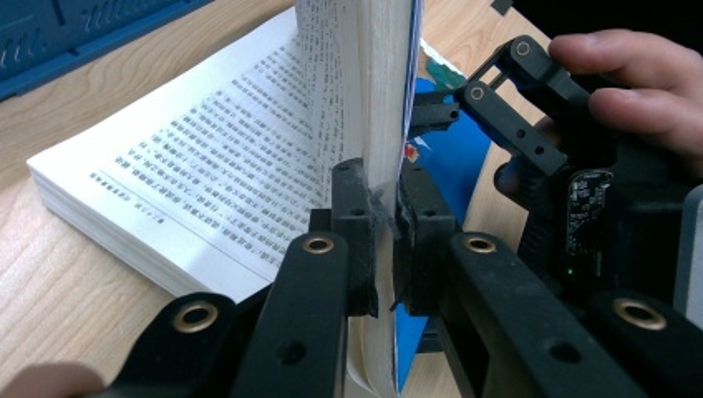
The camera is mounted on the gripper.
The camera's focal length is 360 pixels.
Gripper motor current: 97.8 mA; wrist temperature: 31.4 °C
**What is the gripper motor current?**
The gripper motor current is 97.8 mA.

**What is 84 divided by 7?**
It is 12.

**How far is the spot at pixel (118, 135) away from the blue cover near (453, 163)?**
8.1in

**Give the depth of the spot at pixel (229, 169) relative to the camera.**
8.0in

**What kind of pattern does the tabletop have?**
The tabletop has a light wood-grain pattern.

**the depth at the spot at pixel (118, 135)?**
7.2in

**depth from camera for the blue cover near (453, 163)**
10.1in

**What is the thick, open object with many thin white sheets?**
It is a book.

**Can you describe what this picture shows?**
A black gripper is pinching the upright part of an open book on a wooden-looking table, while a hand holds another black gripper device on the right.

